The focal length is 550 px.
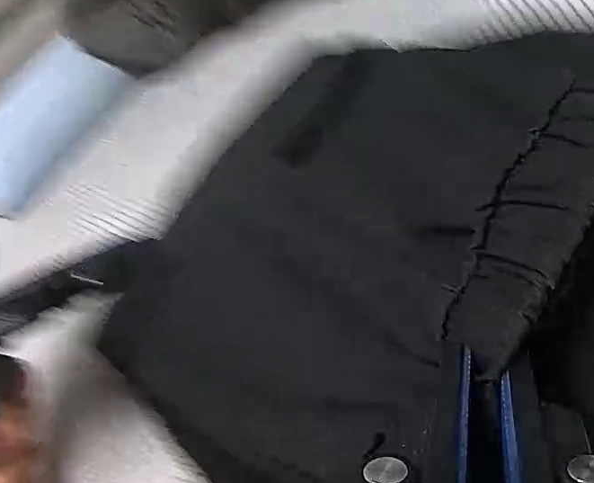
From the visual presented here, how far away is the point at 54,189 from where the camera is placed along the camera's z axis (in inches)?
28.47

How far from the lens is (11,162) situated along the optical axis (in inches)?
31.77

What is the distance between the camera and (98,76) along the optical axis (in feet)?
2.852

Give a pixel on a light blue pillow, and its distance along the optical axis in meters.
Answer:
[23,138], 0.817 meters

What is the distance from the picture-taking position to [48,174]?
0.819m

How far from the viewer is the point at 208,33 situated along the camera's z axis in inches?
29.91

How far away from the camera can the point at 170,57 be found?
791 mm

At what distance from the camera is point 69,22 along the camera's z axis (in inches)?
32.59

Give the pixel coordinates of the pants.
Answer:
[320,255]

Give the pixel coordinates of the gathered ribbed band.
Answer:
[545,219]
